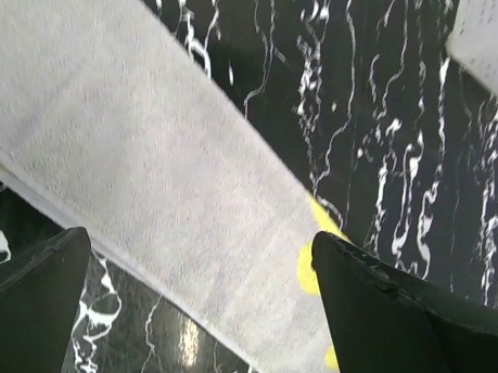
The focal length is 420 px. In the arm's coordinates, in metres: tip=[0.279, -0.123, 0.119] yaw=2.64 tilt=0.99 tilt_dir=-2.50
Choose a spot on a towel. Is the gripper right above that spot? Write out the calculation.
Towel: pixel (2, 35)
Going straight down, the gripper lands at: (99, 220)
Offset right in the image ≈ -0.052 m
Offset up in the image ≈ 0.096 m
Image right, in the arm's axes = (cos(yaw), sin(yaw)) = (cos(2.64), sin(2.64)) = (-0.877, 0.481)
Image up, in the arm's axes = (-sin(yaw), cos(yaw)) = (-0.481, -0.877)
Move = offset right × image right + offset up × image up = -0.052 × (-0.877, 0.481) + 0.096 × (-0.481, -0.877) = (-0.001, -0.109) m
Target = tip + move = (0.279, -0.123) + (-0.001, -0.109) = (0.278, -0.232) m
Distance to move = √((-0.001)² + (-0.109)²) = 0.109 m
Lined up (within 0.02 m)? 0.109 ≥ 0.02, so no
